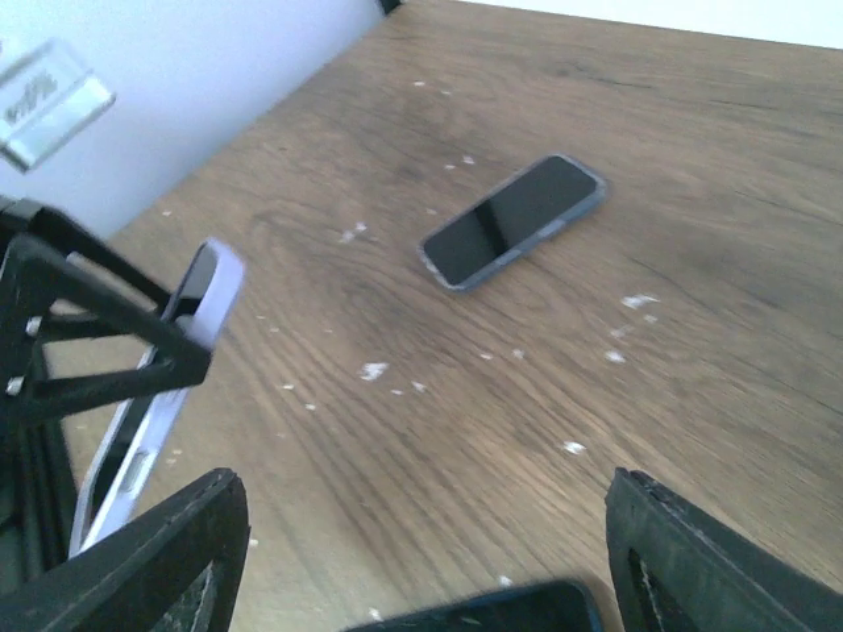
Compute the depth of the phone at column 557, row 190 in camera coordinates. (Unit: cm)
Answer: 42.0 cm.
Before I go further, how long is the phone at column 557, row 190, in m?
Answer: 0.154 m.
